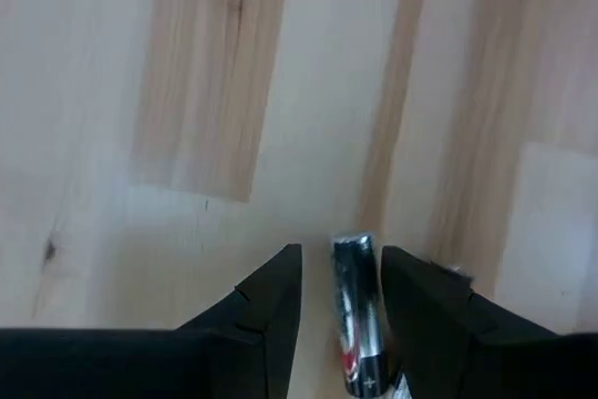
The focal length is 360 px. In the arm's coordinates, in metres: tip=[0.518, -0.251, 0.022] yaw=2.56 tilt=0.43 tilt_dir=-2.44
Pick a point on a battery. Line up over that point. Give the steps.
Battery: at (356, 305)
Spot straight below the gripper: (343, 266)
Gap right in the image ≈ 0.002 m
Gap up in the image ≈ -0.011 m
Image right, in the arm's axes = (cos(yaw), sin(yaw)) = (cos(2.56), sin(2.56)) = (-0.836, 0.549)
Image up, in the arm's axes = (-sin(yaw), cos(yaw)) = (-0.549, -0.836)
Move = gap right × image right + gap up × image up = 0.002 × (-0.836, 0.549) + (-0.011) × (-0.549, -0.836) = (0.004, 0.010) m
New position = tip + move = (0.518, -0.251) + (0.004, 0.010) = (0.522, -0.241) m
Distance to move = √(0.004² + 0.010²) = 0.011 m
Lined up before moving (within 0.02 m)? 0.011 < 0.02, so yes
